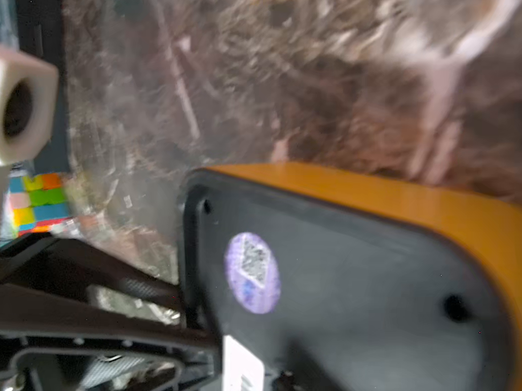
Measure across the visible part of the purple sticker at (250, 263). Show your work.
Physical size ≈ 2.3 cm
Edges: (243, 232), (261, 313)
Size in the image = √((261 − 243)² + (313 − 232)²) = 83 px
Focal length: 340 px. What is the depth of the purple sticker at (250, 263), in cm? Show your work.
Depth = focal length × physical size / size in the image = 340 × 2.3 / 83 = 9.4 cm
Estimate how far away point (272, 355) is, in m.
0.101
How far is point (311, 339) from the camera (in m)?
0.087
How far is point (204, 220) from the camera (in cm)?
11.6
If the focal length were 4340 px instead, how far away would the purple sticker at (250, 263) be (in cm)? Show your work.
Depth = focal length × physical size / size in the image = 4340 × 2.3 / 83 = 120.3 cm
